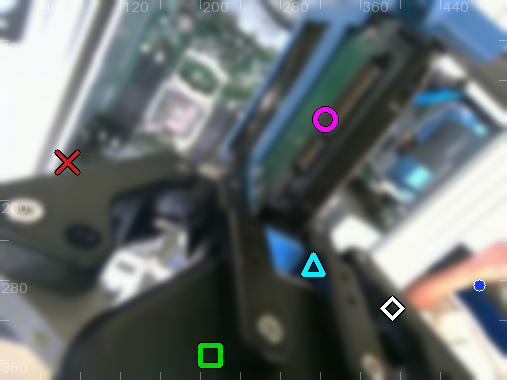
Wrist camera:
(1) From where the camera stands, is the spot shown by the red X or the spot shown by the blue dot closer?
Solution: The spot shown by the red X.
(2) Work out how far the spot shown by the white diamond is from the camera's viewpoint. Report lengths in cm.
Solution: About 10.0 centimetres.
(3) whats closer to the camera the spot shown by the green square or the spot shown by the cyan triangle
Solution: The spot shown by the green square.
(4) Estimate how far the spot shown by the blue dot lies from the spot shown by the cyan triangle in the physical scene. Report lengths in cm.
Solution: About 133.0 centimetres.
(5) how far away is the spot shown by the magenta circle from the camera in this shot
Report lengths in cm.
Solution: About 11.3 centimetres.
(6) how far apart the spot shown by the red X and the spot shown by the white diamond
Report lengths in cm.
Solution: About 44.0 centimetres.
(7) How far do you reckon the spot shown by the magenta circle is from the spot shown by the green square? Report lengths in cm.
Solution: About 8.5 centimetres.
